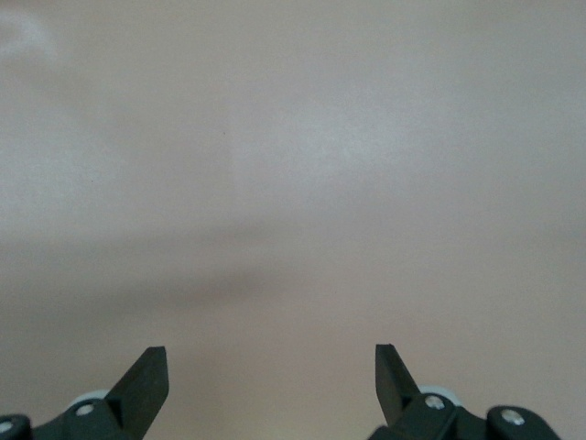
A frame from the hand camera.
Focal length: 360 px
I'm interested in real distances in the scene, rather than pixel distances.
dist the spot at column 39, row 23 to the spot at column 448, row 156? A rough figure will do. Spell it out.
twenty-nine inches

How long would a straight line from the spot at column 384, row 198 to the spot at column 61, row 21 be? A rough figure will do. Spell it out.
twenty-four inches

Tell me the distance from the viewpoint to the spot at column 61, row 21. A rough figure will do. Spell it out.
twenty-three inches

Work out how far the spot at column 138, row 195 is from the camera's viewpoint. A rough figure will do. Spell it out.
twenty-five inches

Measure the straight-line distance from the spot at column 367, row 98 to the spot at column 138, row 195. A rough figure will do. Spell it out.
seventeen inches

